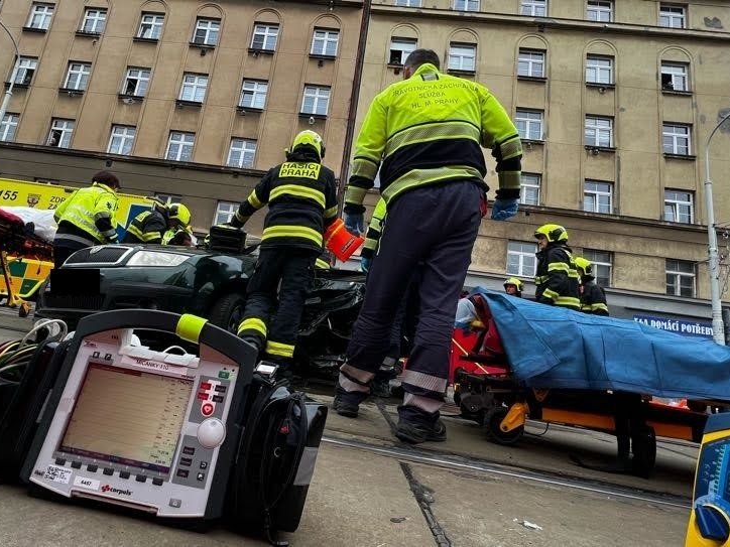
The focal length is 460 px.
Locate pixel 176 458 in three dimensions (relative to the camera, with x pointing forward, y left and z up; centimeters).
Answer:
(92, 39, -38)

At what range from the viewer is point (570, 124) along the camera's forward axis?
18.5 metres

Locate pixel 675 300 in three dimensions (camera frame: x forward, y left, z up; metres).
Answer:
(16.74, -10.56, -0.94)

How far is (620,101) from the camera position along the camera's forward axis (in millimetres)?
18812

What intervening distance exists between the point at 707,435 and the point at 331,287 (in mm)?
3438

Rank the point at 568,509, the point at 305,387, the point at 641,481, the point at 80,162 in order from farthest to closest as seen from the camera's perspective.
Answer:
the point at 80,162 > the point at 305,387 > the point at 641,481 > the point at 568,509

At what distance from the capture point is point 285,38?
19.5 metres

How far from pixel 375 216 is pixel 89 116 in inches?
755

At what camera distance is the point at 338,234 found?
5686mm

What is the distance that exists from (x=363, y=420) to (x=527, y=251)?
15.7m

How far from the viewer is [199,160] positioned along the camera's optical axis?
58.7ft

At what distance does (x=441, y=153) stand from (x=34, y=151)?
20.9 metres

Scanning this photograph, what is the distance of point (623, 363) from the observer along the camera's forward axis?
269 centimetres

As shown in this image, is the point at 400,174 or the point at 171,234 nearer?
the point at 400,174

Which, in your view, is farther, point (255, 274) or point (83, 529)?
point (255, 274)

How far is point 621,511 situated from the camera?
70.9 inches

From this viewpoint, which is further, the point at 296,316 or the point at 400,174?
the point at 296,316

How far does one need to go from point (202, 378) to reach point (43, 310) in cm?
337

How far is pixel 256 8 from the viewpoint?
19.8 m

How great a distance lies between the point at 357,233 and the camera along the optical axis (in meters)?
3.04

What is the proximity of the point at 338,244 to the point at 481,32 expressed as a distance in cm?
1776

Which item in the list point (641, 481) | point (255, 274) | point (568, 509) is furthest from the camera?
point (255, 274)

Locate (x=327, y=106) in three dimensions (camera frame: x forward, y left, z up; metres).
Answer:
(18.82, 1.59, 6.86)
